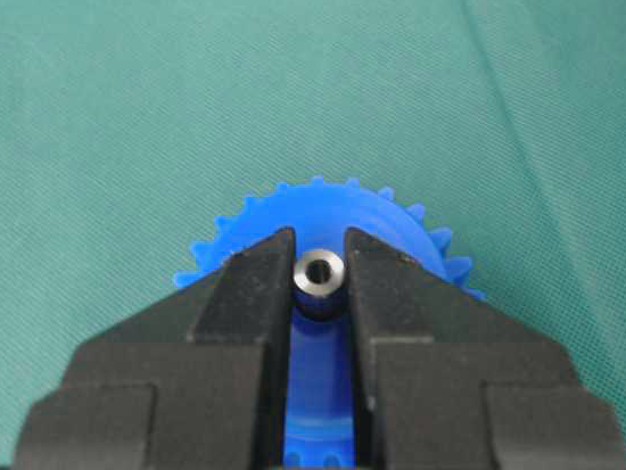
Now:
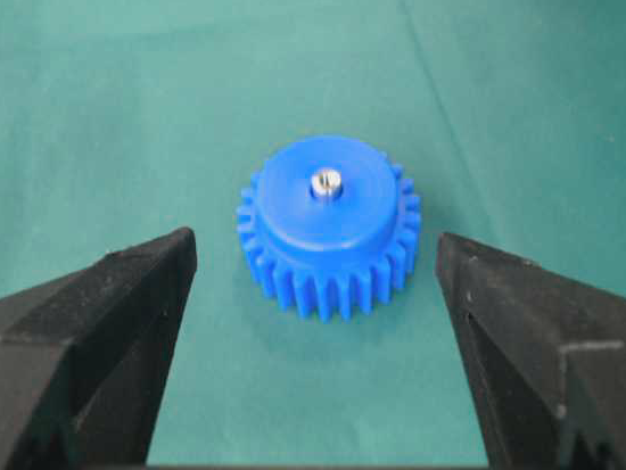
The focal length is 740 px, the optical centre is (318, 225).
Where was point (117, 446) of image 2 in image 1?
on the gripper
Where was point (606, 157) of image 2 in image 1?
out of view
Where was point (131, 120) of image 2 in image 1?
[10, 122]
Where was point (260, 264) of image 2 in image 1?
hidden
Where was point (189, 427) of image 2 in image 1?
out of view
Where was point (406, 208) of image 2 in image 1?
hidden
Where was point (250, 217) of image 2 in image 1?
hidden
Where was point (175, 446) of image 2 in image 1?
out of view
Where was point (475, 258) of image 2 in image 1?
on the gripper
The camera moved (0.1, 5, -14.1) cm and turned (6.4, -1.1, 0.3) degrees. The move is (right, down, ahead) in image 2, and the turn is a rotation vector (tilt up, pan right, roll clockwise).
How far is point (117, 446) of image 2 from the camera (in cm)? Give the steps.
In image 1: it moves with the camera, so can't triangulate
Depth ≈ 11.9 cm
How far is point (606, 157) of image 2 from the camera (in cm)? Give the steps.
In image 1: out of view, so can't triangulate
Depth ≈ 36.2 cm
